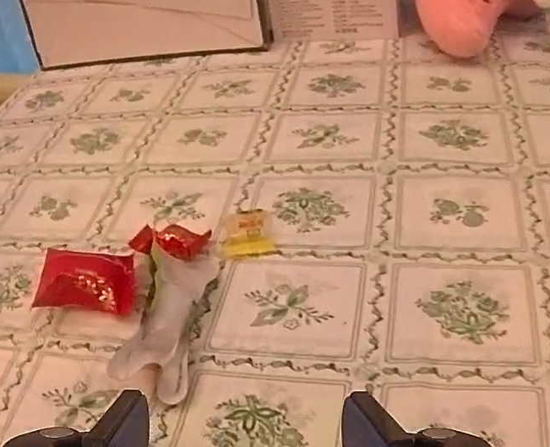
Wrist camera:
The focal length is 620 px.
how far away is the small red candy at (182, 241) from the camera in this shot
The small red candy at (182, 241) sits about 40 centimeters away.
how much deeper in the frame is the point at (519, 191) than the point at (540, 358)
Roughly 11 centimeters.
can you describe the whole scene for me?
a surface is covered with a pale cloth printed with green plants in a grid of squares. on it are red shiny packets, a small yellow packet and a whitish translucent object. boxes or cards and something pink sit along the far edge, and dark gripper fingers poke in from the bottom.
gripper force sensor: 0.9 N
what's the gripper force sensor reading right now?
it reads 0.9 N
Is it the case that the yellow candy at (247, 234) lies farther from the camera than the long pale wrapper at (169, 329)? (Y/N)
Y
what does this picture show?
a few small wrapped items and a pale bone-shaped object sit on a floral tablecloth, with gripper fingers at the bottom edge.
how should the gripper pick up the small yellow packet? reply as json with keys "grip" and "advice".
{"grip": "light pinch", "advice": "close gently on the middle of the packet and lift straight up so the cloth doesn't get caught"}
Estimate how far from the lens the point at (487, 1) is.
Roughly 57 centimeters from the viewpoint.
